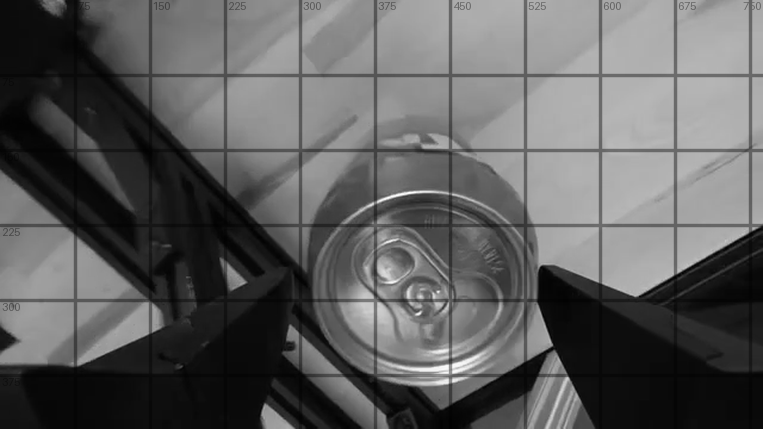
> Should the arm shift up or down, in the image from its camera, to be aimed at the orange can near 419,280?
Up
